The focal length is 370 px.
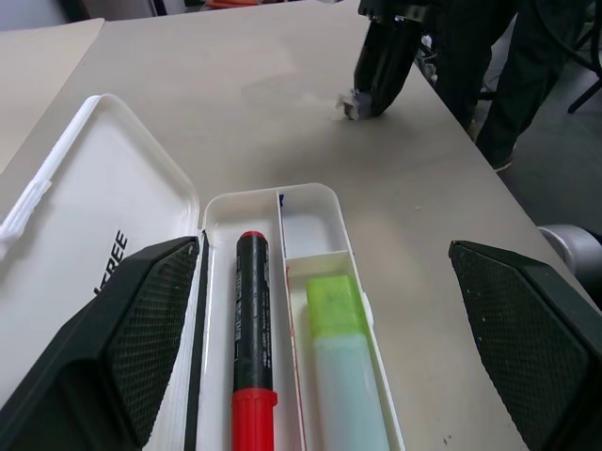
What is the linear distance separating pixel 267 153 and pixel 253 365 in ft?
0.620

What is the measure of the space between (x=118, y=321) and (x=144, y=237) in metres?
0.138

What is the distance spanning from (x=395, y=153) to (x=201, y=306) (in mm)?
192

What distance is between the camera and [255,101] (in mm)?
384

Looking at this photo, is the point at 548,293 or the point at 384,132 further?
the point at 384,132

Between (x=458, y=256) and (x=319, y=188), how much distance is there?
166 mm

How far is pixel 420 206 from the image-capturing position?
0.254m

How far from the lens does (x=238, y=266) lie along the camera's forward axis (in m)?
0.219

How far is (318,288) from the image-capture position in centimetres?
20.1

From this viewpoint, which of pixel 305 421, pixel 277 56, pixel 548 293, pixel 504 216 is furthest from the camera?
pixel 277 56

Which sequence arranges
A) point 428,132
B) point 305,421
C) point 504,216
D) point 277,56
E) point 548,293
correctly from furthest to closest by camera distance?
point 277,56, point 428,132, point 504,216, point 305,421, point 548,293

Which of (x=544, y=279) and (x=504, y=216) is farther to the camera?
(x=504, y=216)

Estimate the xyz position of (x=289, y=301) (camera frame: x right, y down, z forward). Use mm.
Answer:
(-6, 41, 203)

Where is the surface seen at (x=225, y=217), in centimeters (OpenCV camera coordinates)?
(-5.3, -0.7, 26.0)

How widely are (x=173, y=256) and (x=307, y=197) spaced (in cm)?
18.0

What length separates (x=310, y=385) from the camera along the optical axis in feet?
0.593

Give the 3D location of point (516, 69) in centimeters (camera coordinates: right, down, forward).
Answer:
(56.0, -41.0, 94.8)

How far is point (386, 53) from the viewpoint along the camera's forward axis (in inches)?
11.49

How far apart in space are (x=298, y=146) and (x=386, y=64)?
9.6cm

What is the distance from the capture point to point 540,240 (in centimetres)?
22.7

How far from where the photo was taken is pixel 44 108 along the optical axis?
1.357 feet

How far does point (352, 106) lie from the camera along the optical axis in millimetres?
334

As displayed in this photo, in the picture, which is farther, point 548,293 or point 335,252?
point 335,252
